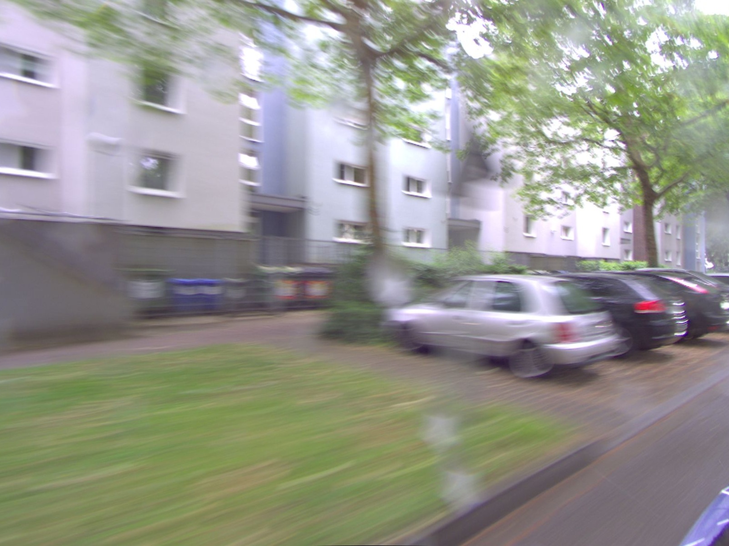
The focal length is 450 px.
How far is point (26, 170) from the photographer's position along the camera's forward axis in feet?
46.1

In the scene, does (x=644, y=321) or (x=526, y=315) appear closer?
(x=526, y=315)

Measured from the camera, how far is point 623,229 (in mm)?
39402

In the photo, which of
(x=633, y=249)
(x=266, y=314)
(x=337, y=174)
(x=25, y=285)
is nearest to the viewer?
(x=25, y=285)

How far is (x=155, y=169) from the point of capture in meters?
15.3

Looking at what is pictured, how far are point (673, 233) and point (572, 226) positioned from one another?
1739 cm

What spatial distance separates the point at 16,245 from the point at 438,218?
20.7 m

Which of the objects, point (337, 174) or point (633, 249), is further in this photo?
point (633, 249)

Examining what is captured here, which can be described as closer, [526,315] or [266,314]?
[526,315]

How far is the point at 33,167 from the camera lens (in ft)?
54.6

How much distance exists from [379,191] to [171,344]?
5107 mm

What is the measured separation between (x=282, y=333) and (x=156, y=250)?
616 cm

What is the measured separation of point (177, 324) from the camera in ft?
36.8

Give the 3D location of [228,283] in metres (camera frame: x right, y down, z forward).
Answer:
(-3.70, 0.28, 12.37)

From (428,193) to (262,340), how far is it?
18757 mm

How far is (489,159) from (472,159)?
158mm

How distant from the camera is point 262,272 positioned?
14.8 metres

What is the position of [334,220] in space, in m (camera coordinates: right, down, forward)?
(-1.41, -2.36, 21.17)

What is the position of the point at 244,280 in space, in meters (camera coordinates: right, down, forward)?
(-3.34, 0.21, 12.72)

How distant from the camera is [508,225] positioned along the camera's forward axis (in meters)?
27.8

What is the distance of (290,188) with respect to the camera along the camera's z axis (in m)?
21.7

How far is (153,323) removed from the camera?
1136cm

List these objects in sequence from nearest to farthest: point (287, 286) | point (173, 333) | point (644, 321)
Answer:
point (644, 321), point (173, 333), point (287, 286)
